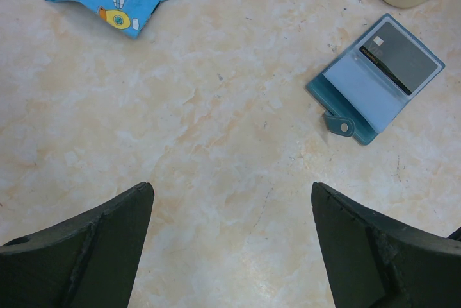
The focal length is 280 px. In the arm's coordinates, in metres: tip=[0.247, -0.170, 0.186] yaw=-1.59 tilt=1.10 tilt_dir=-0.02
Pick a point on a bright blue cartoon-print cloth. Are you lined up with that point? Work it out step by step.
Bright blue cartoon-print cloth: pixel (125, 13)
Going straight down, the gripper lands at: (230, 204)
Error right in the image ~ -0.125 m
Error up in the image ~ 0.221 m
Image right, in the arm's axes = (cos(yaw), sin(yaw)) = (cos(-1.59), sin(-1.59)) = (-0.019, -1.000)
Image up, in the arm's axes = (-sin(yaw), cos(yaw)) = (1.000, -0.019)
Move = error right * image right + error up * image up = -0.125 * (-0.019, -1.000) + 0.221 * (1.000, -0.019) = (0.223, 0.121) m
Goal = tip + move = (0.247, -0.170) + (0.223, 0.121) = (0.470, -0.049) m
Distance to move = sqrt(0.223**2 + 0.121**2) = 0.254 m
Lined up (within 0.02 m)? 0.254 >= 0.02, so no
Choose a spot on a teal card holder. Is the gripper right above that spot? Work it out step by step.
Teal card holder: pixel (378, 74)
Going straight down, the gripper lands at: (230, 204)
Error right in the image ~ 0.186 m
Error up in the image ~ 0.161 m
Image right, in the arm's axes = (cos(yaw), sin(yaw)) = (cos(-1.59), sin(-1.59)) = (-0.019, -1.000)
Image up, in the arm's axes = (-sin(yaw), cos(yaw)) = (1.000, -0.019)
Move = error right * image right + error up * image up = 0.186 * (-0.019, -1.000) + 0.161 * (1.000, -0.019) = (0.157, -0.189) m
Goal = tip + move = (0.247, -0.170) + (0.157, -0.189) = (0.404, -0.359) m
Distance to move = sqrt(0.157**2 + (-0.189)**2) = 0.246 m
Lined up (within 0.02 m)? 0.246 >= 0.02, so no
